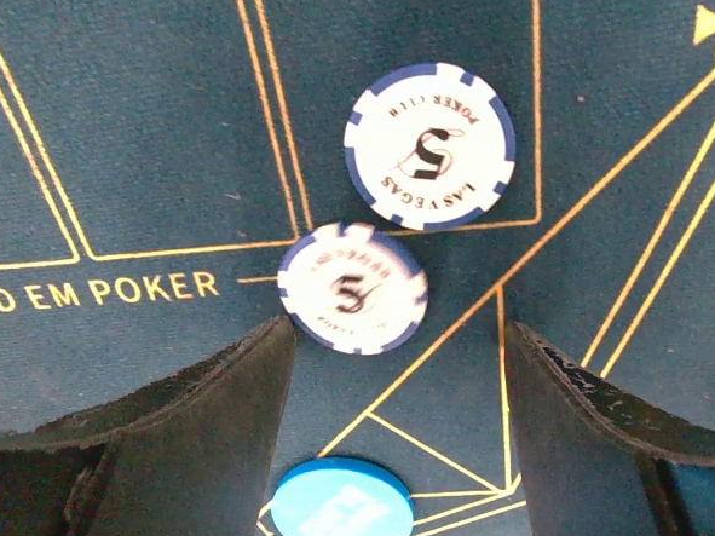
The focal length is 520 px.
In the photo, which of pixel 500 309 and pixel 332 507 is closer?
pixel 500 309

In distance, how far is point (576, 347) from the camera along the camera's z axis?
145 mm

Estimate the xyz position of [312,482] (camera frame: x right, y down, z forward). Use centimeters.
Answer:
(-1.5, 7.3, 17.9)

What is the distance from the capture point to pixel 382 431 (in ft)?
0.560

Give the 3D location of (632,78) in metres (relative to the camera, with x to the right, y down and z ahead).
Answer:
(0.061, -0.042, 0.110)

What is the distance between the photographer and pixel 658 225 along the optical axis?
0.407 feet

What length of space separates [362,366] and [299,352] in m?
0.019

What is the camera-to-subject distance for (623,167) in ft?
0.391

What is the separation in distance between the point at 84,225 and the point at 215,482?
86 mm

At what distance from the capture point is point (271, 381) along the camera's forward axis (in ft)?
0.426

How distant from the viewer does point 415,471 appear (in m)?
0.178

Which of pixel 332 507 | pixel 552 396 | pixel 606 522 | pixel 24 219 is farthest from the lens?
pixel 332 507

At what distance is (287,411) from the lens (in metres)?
0.172

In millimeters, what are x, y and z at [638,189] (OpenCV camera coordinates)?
(69, -19, 121)

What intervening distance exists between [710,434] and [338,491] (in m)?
0.135

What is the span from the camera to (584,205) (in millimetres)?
125

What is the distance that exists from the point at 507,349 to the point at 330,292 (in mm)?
50

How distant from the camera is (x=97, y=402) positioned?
0.594 ft

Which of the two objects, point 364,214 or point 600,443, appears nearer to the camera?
point 600,443

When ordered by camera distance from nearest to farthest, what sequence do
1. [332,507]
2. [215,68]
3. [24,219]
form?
[215,68] < [24,219] < [332,507]

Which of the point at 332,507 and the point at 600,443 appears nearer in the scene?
the point at 600,443
